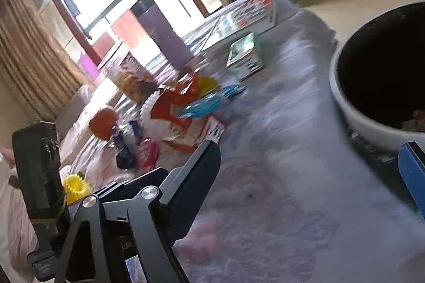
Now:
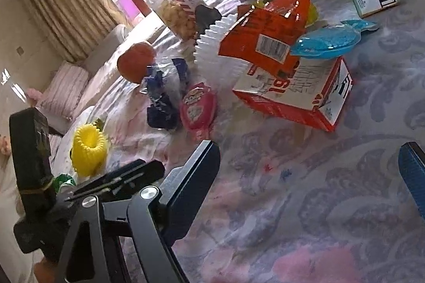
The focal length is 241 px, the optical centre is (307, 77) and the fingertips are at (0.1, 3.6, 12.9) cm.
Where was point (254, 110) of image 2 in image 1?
[177, 151]
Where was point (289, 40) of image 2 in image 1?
[186, 106]
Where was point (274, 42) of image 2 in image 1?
[179, 108]
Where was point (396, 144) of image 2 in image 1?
[241, 161]
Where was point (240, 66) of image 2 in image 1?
[166, 124]
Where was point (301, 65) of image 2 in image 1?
[193, 121]
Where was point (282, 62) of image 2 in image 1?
[183, 120]
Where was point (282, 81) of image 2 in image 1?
[184, 131]
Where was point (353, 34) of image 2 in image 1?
[216, 99]
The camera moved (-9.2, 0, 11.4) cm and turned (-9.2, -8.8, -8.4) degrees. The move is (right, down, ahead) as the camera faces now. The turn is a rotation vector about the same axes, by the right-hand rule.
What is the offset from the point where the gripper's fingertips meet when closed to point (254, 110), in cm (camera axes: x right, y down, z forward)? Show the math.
Match in image 1: (177, 151)
Lens distortion: too large to triangulate
Depth ≈ 19.7 cm
Right of the camera ≈ -4.5 cm
Down from the camera ≈ 2.7 cm
From the fingertips = (right, down, depth) − fingertips = (-4.5, 2.7, 19.7) − (0.1, 3.6, 12.9) = (-4.6, -0.9, 6.8) cm
Is that point where the fingertips would close? no
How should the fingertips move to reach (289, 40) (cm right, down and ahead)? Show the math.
Match in image 1: (186, 106)
Lens distortion: too large to triangulate
Depth ≈ 17.5 cm
Right of the camera = (x − centre x) × depth / focal length = (289 − 307) × 17.5 / 241 = -1.3 cm
Down from the camera = (y − centre y) × depth / focal length = (40 − 77) × 17.5 / 241 = -2.7 cm
From the fingertips = (right, down, depth) − fingertips = (-1.3, -2.7, 17.5) − (0.1, 3.6, 12.9) = (-1.4, -6.3, 4.6) cm
Is that point where the fingertips would close? no
